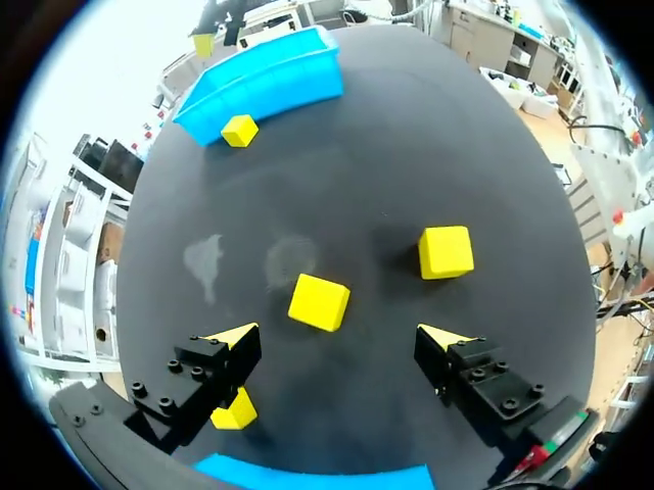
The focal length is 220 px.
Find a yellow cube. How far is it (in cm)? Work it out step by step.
Pixel: (319, 301)
Edge pixels: (312, 325), (325, 281)
Size in pixels = sqrt((325 - 312)**2 + (325 - 281)**2) = 46 px
True size ~ 3.0 cm
Distance = focal length * true size / size in pixels = 220 * 3.0 / 46 = 14.3 cm
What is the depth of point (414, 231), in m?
0.163
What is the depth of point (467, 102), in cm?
19.6
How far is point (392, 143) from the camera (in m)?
0.191
